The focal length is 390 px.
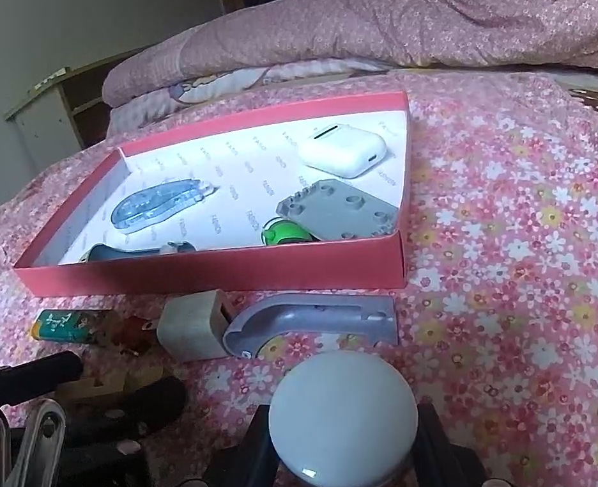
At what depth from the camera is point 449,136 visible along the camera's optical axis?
263mm

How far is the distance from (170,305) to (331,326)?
3.02 inches

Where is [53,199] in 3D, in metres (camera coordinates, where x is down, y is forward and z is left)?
(-0.067, 0.422, 0.307)

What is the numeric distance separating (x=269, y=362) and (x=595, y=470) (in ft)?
0.462

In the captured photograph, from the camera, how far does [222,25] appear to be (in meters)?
0.843

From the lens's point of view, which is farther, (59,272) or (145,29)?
(145,29)

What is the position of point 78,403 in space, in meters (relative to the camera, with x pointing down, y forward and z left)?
(0.074, 0.167, 0.116)

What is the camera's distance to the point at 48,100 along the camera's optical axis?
129.3 cm

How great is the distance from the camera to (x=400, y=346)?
0.508ft

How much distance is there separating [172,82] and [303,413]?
95.7cm

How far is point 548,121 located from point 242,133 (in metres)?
0.270

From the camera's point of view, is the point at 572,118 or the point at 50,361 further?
the point at 572,118

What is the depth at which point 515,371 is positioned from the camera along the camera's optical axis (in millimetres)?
129

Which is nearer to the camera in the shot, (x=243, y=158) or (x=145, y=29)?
(x=243, y=158)

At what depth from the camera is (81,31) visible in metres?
1.736

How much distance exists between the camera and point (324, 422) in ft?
0.316

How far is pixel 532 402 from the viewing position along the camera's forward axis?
4.63 inches

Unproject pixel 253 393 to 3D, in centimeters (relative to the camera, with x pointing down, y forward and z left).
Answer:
(6.2, 15.6, 2.0)

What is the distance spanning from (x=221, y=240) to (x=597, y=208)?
218 mm

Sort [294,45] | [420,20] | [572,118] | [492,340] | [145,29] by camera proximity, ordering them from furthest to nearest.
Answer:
[145,29], [294,45], [420,20], [572,118], [492,340]

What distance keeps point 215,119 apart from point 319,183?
0.477 feet

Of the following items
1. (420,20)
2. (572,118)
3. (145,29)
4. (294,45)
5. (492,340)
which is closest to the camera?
(492,340)

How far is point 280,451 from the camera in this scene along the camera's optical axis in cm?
9.3
